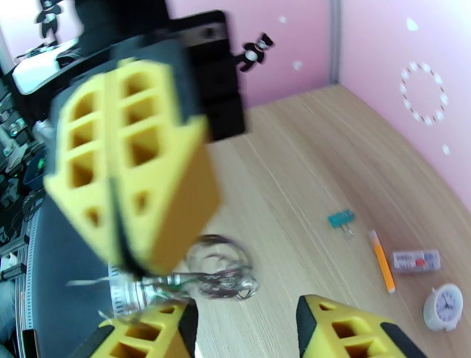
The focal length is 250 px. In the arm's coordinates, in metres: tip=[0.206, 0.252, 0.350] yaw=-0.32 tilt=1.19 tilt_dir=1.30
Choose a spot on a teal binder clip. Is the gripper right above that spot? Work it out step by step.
Teal binder clip: pixel (341, 219)
Spot straight below the gripper: (268, 346)
Gap right in the picture: about 0.160 m
Gap up in the picture: about 0.233 m
Picture right, in the arm's axes = (cos(yaw), sin(yaw)) = (cos(-0.32), sin(-0.32)) = (0.949, -0.315)
Picture up, in the arm's axes = (-sin(yaw), cos(yaw)) = (0.315, 0.949)
Move = gap right * picture right + gap up * picture up = 0.160 * (0.949, -0.315) + 0.233 * (0.315, 0.949) = (0.225, 0.171) m
New position = tip + move = (0.206, 0.252) + (0.225, 0.171) = (0.431, 0.423) m
Length of the move = sqrt(0.225^2 + 0.171^2) = 0.283 m
Lined up (within 0.02 m)? 0.283 >= 0.02, so no
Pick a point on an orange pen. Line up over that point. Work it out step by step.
Orange pen: pixel (373, 236)
Spot straight below the gripper: (268, 346)
Gap right in the picture: about 0.222 m
Gap up in the picture: about 0.183 m
Picture right, in the arm's axes = (cos(yaw), sin(yaw)) = (cos(-0.32), sin(-0.32)) = (0.949, -0.315)
Picture up, in the arm's axes = (-sin(yaw), cos(yaw)) = (0.315, 0.949)
Move = gap right * picture right + gap up * picture up = 0.222 * (0.949, -0.315) + 0.183 * (0.315, 0.949) = (0.268, 0.104) m
New position = tip + move = (0.206, 0.252) + (0.268, 0.104) = (0.474, 0.356) m
Length of the move = sqrt(0.268^2 + 0.104^2) = 0.287 m
Lined up already (within 0.02 m)? 0.287 >= 0.02, so no
